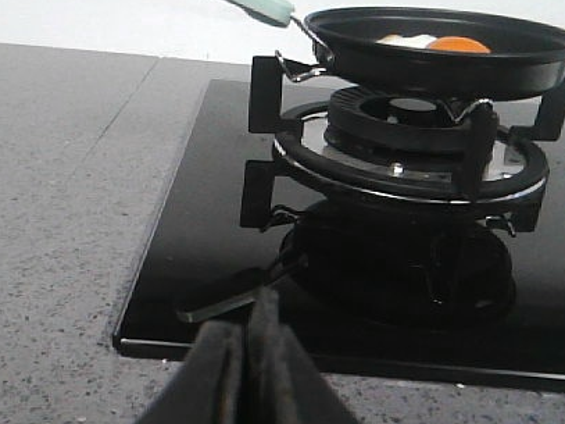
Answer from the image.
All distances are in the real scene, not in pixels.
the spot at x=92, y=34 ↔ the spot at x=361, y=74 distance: 42 centimetres
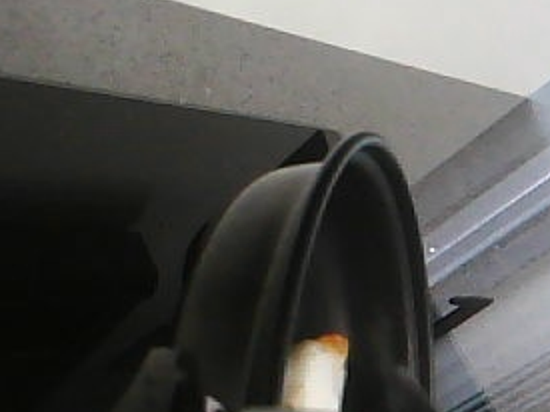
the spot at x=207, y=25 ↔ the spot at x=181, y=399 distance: 64 centimetres
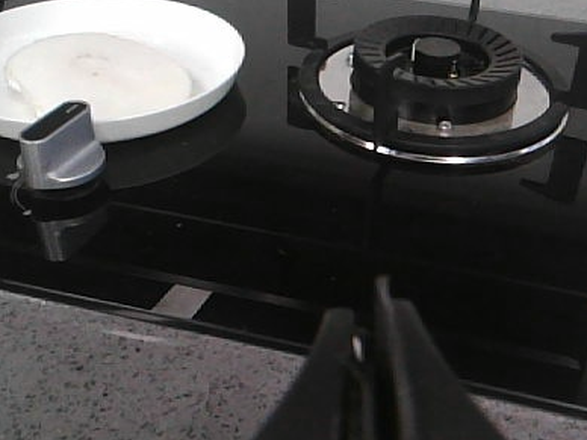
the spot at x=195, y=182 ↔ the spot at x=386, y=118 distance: 11 centimetres
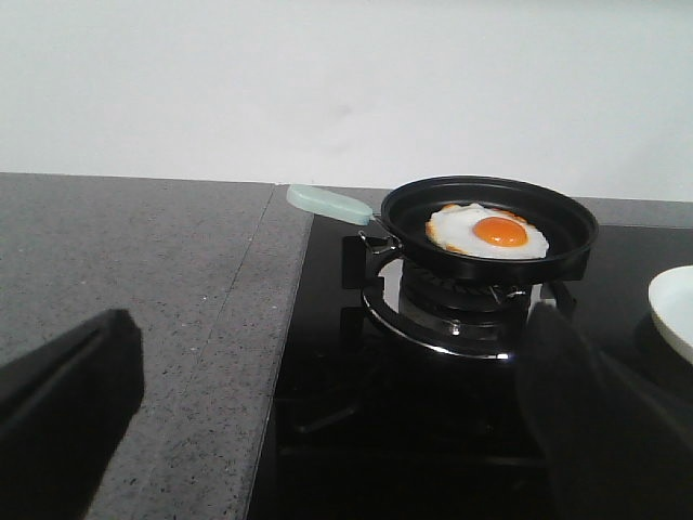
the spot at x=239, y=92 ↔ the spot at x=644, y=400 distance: 65 centimetres
